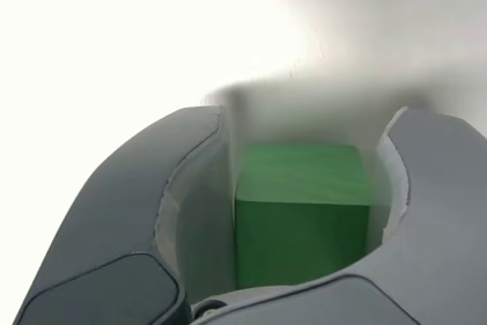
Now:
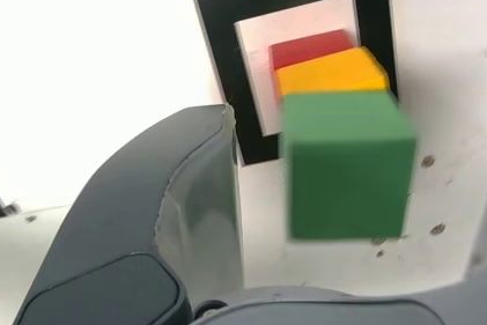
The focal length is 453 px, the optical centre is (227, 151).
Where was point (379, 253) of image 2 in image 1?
out of view
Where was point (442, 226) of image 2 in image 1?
out of view
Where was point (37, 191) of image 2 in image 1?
out of view
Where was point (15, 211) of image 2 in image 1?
out of view
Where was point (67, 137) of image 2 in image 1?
out of view
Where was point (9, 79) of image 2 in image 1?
out of view
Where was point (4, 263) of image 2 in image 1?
out of view
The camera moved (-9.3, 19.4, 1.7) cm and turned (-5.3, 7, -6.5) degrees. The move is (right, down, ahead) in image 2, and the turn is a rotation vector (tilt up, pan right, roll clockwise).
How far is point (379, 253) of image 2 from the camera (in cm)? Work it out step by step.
Match in image 1: out of view, so can't triangulate
Estimated depth: about 31.4 cm
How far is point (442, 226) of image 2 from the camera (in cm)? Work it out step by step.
Match in image 1: out of view, so can't triangulate
Estimated depth: about 30.0 cm
